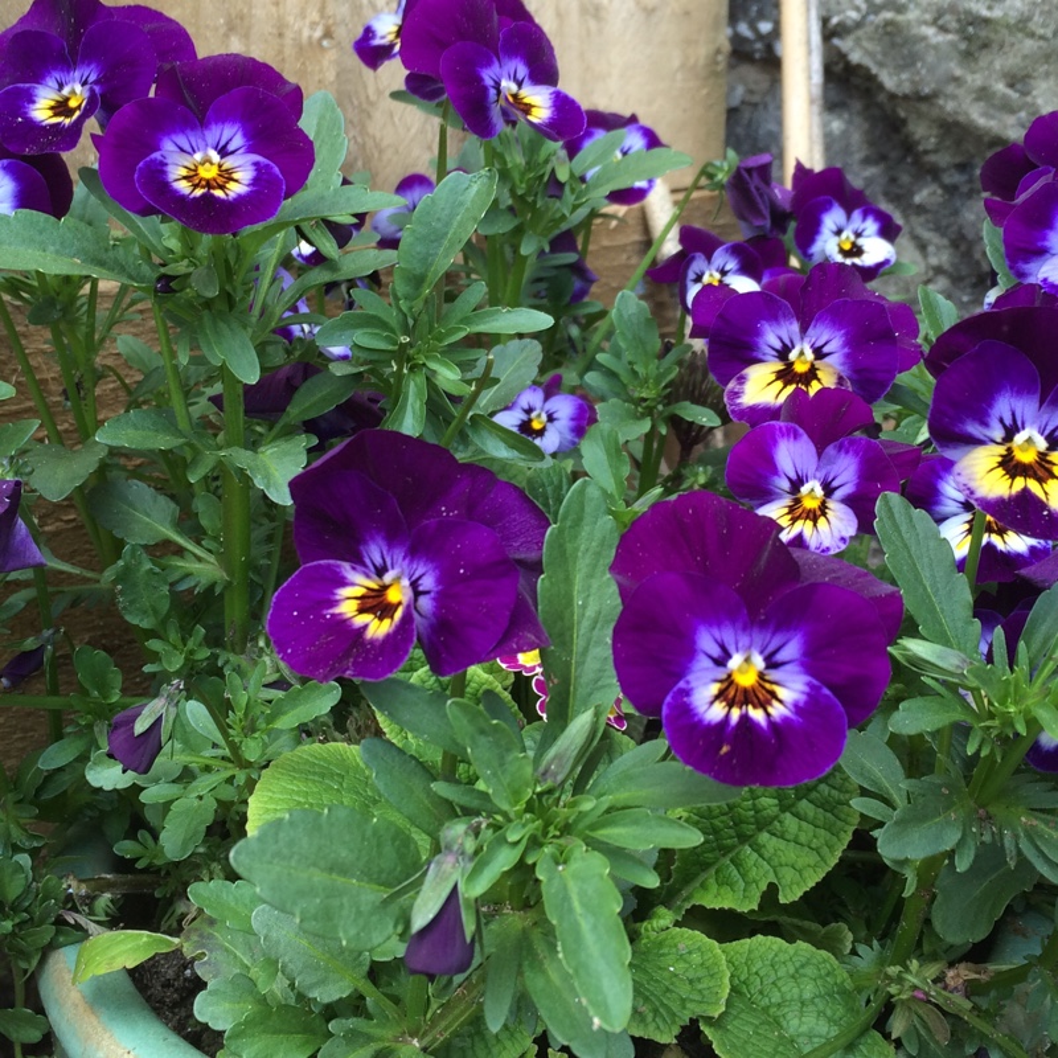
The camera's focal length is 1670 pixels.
Using depth, how far is pixel column 370, row 874 from the textured green leaf @ column 578, row 603? A rough figure will do. approx. 0.05m
Checking: how far is the textured green leaf @ column 578, row 603 from my camera right now? A rough figure will do. approx. 0.24m
Depth of pixel column 554, row 589 from the viewer? A rough figure will do. approx. 0.23m
